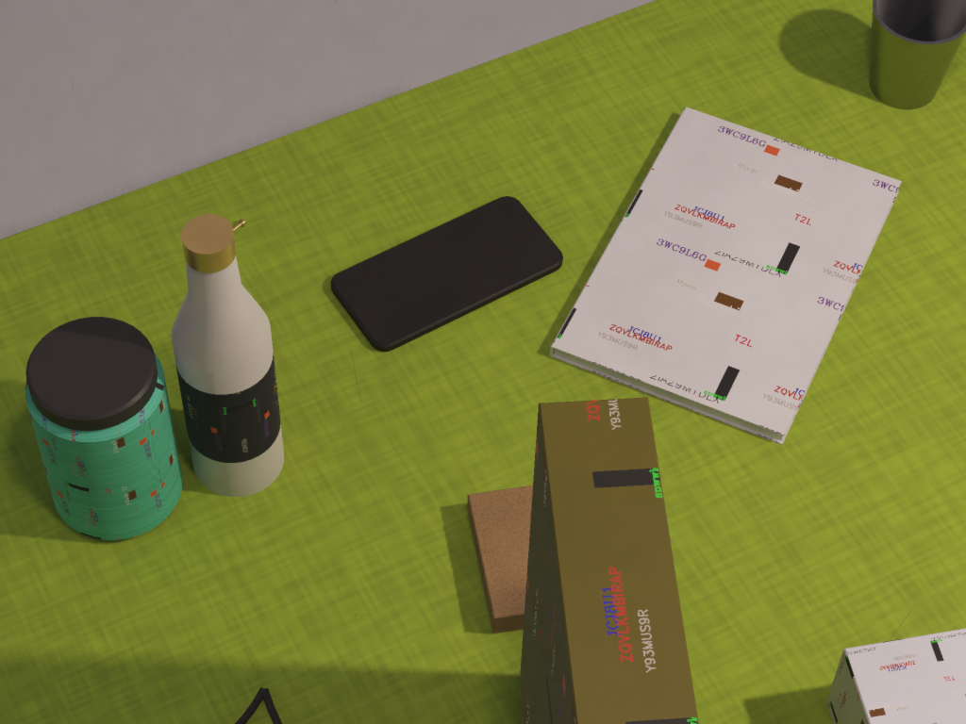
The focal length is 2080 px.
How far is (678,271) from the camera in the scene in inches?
57.40

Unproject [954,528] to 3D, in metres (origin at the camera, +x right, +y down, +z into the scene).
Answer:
(0.306, 0.108, 1.350)

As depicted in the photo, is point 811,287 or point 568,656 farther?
point 811,287

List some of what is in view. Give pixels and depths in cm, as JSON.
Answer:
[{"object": "jar", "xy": [104, 427], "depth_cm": 123.3}, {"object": "book", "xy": [728, 273], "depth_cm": 145.7}]

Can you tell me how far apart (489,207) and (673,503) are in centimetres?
27.3

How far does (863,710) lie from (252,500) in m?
0.42

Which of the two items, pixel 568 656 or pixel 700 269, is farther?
pixel 700 269

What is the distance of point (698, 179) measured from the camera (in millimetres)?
1509

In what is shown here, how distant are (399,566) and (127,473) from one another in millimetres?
183

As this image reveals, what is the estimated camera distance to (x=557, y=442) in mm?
1021

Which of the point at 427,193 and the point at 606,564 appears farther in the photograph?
the point at 427,193

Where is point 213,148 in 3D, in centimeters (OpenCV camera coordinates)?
(-34.5, -27.3, 266.2)

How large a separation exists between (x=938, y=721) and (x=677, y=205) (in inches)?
17.93

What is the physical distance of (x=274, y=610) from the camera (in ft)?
4.28

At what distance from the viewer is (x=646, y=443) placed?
102.2 centimetres

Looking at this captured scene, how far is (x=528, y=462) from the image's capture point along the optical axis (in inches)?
54.11

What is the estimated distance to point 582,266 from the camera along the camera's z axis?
1.47 meters

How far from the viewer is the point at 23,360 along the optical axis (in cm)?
141.6
